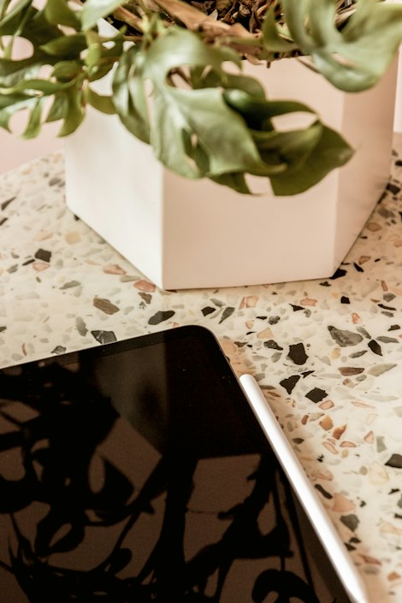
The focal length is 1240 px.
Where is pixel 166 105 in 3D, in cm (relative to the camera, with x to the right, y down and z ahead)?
(-1, -8, 52)

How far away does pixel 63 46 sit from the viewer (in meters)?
0.56

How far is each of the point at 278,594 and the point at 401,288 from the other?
0.24 metres

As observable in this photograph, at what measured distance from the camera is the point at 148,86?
688 mm

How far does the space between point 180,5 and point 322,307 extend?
0.69 feet

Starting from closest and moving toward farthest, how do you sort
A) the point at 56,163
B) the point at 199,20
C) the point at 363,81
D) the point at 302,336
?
the point at 363,81
the point at 199,20
the point at 302,336
the point at 56,163

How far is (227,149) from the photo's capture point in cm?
51

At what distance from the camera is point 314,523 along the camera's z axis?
607mm

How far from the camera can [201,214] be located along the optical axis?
706mm

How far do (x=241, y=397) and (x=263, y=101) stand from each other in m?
0.21

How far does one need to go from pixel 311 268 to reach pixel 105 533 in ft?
0.73

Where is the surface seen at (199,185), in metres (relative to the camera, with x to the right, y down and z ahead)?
(0.00, -0.06, 0.69)

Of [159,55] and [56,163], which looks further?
[56,163]

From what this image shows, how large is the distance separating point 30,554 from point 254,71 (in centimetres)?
27

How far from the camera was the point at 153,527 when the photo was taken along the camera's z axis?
61 centimetres

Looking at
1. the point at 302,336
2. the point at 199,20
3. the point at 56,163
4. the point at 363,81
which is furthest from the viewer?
the point at 56,163

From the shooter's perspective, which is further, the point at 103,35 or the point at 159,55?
the point at 103,35

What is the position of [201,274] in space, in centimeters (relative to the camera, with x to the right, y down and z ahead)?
(0, -2, 74)

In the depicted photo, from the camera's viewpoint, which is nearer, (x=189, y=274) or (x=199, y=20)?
(x=199, y=20)

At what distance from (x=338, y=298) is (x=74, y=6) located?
230 mm

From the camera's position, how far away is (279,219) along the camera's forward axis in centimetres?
72

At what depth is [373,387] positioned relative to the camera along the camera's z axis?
27.0 inches

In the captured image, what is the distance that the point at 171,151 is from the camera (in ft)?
1.72
